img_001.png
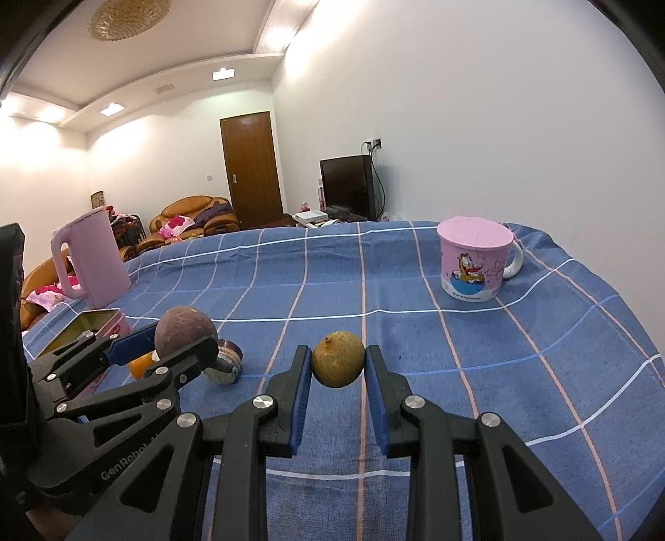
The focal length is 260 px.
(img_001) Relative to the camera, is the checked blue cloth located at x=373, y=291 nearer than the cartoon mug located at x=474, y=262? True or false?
false

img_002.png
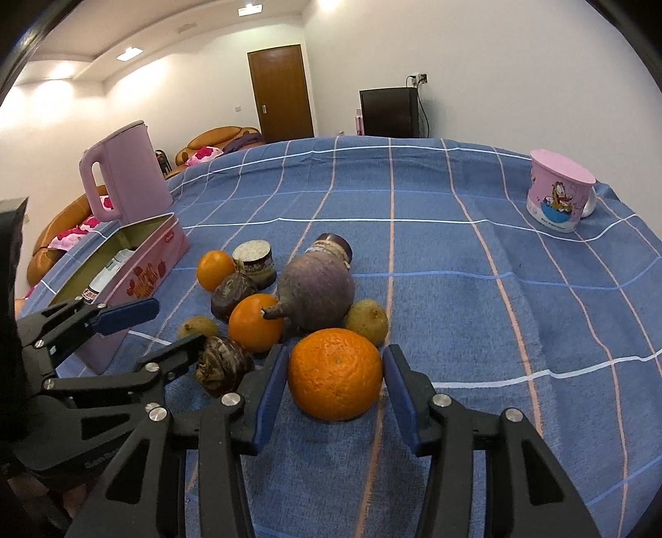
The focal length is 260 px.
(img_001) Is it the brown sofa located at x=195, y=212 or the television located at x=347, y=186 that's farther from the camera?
the brown sofa

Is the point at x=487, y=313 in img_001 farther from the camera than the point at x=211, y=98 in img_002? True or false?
false

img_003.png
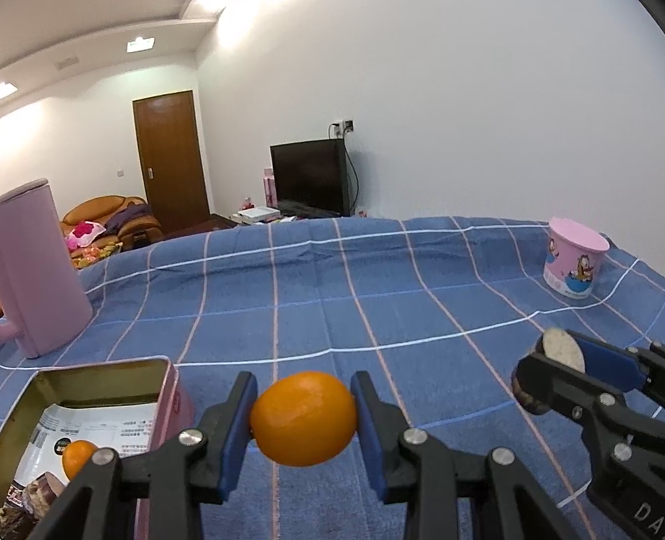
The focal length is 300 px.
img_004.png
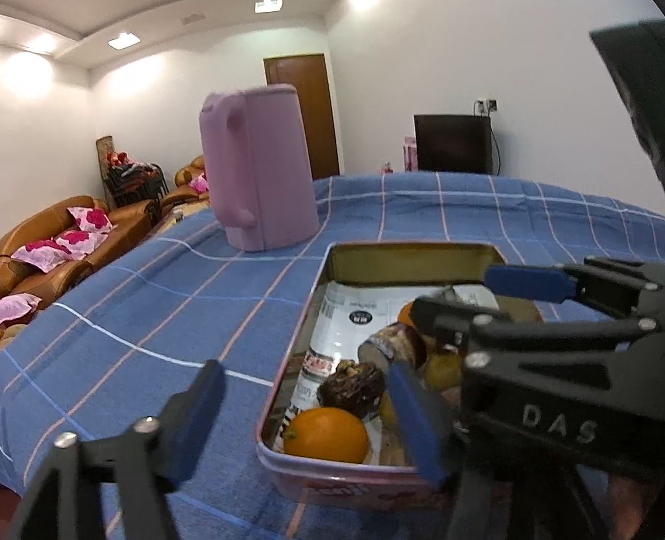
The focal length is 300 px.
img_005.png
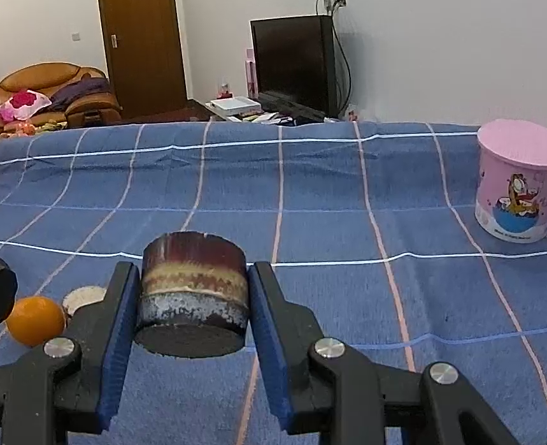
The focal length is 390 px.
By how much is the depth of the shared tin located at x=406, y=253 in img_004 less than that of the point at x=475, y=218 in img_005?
0.3 ft

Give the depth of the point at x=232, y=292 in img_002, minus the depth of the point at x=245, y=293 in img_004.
-0.4 ft

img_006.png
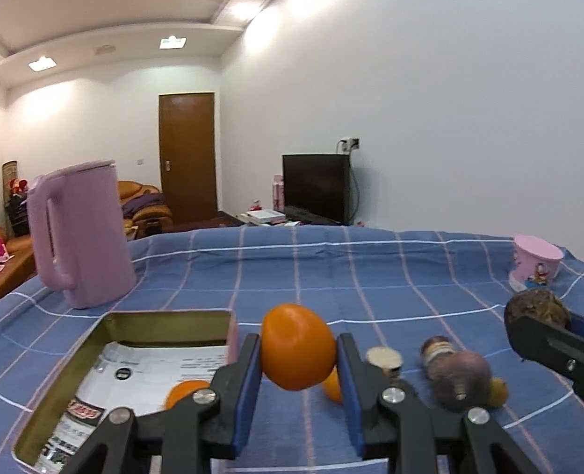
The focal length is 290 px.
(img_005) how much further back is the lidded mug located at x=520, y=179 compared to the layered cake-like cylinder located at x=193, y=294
0.6 ft

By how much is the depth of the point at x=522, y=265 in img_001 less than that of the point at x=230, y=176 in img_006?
12.2 ft

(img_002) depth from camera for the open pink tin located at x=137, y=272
0.6 ft

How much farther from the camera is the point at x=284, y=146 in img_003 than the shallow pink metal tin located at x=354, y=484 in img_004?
5.9 ft

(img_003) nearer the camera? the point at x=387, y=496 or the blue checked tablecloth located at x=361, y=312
the point at x=387, y=496

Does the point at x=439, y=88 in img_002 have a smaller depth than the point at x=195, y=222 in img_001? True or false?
true

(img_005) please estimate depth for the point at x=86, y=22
11.5 ft

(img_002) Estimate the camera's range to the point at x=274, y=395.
0.3 ft

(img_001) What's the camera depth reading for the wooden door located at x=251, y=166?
12.8 ft

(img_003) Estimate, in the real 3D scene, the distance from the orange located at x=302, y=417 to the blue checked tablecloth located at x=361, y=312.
0.7 ft

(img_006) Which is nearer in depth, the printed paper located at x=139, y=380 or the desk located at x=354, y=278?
the printed paper

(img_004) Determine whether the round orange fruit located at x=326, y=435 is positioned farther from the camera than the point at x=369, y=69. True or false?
false

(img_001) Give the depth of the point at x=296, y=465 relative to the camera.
0.5 ft

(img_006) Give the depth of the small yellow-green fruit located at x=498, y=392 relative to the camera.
0.5 ft

